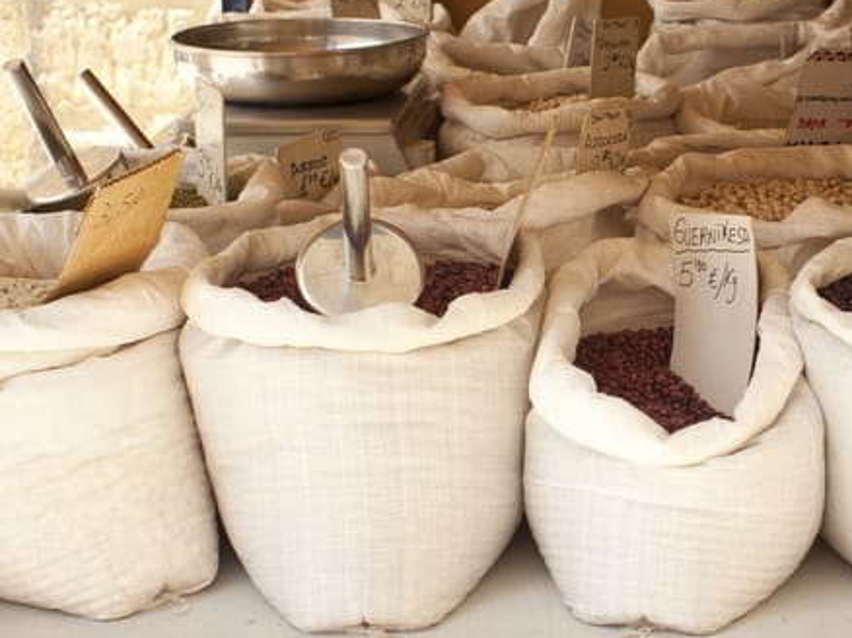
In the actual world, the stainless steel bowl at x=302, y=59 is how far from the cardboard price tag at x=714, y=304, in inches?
36.9 inches
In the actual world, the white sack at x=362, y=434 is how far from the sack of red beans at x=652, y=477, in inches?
11.0 inches
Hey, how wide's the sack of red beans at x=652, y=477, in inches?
I'd estimate 11.2 inches.
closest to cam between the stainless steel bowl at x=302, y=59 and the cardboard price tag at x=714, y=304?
The cardboard price tag is nearer.
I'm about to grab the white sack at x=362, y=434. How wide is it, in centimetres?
Close to 39.8 centimetres.
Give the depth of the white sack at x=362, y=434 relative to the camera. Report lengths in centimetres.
Roughly 236.7 centimetres.
